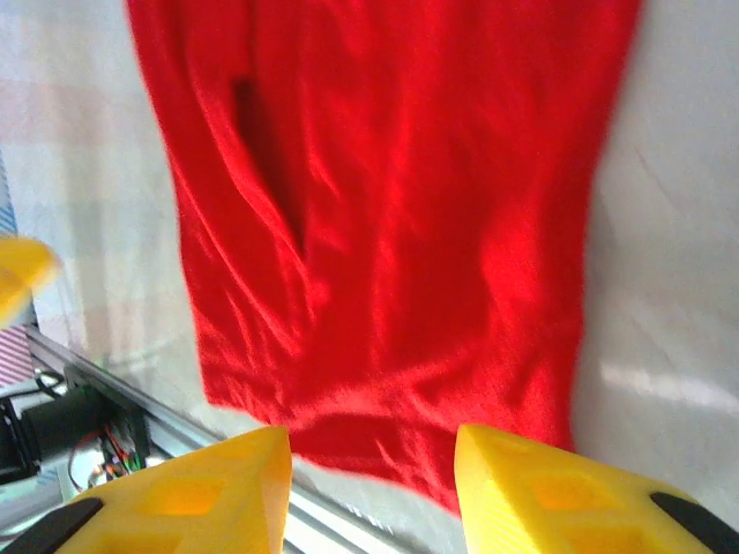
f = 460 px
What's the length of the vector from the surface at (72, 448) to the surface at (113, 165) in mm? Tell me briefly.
Close to 271mm.
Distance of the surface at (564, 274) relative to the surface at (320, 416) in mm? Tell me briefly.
Straight line: 121mm.
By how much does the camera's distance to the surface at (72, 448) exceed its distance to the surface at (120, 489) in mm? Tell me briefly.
About 355mm.
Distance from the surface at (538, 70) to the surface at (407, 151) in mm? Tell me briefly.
My estimate is 48mm.
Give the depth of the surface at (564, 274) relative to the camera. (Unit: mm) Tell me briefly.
Approximately 131mm.
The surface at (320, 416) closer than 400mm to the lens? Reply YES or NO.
YES.
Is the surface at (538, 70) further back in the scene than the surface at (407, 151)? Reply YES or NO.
NO.
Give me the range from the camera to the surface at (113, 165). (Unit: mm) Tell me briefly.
341mm or so.
